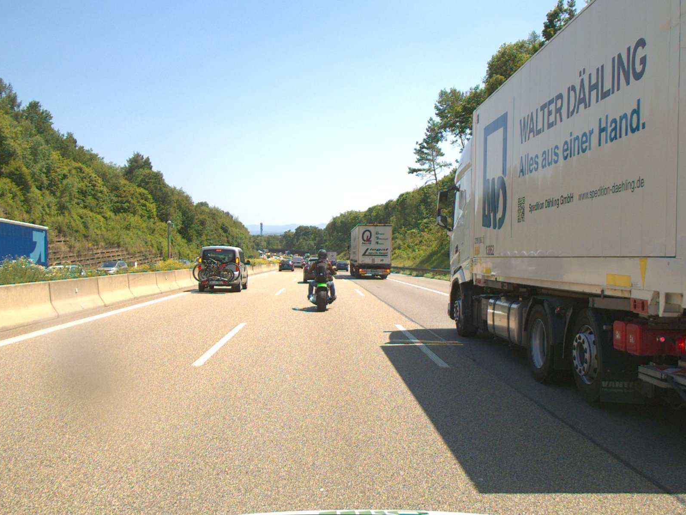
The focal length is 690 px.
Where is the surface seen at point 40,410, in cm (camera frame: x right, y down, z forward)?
(-294, 141, 671)

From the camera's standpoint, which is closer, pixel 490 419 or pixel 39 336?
pixel 490 419

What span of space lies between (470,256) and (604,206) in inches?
238

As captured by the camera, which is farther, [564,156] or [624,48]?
[564,156]

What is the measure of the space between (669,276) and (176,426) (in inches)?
172

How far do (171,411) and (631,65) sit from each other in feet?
17.2

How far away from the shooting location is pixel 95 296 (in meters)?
19.1

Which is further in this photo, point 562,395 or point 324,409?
point 562,395

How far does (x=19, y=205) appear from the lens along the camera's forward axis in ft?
229

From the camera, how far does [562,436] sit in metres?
5.96

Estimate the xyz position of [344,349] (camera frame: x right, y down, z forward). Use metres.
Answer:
(0.03, 1.42, 11.25)

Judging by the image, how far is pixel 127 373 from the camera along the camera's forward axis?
8.81 metres

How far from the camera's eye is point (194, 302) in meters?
22.1

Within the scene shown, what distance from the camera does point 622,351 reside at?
21.0 ft

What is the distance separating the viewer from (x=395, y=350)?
11200mm

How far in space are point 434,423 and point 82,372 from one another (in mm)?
4864

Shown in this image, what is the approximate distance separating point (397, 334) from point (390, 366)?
3770mm

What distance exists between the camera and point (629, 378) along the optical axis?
250 inches

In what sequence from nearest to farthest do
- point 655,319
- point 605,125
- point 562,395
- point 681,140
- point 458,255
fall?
point 681,140 < point 655,319 < point 605,125 < point 562,395 < point 458,255

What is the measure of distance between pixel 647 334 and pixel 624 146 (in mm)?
1634

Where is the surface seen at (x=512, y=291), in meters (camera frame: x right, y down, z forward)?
(2.63, 0.50, 10.74)

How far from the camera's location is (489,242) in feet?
36.8

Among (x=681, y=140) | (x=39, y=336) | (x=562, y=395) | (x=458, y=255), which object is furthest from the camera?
(x=458, y=255)
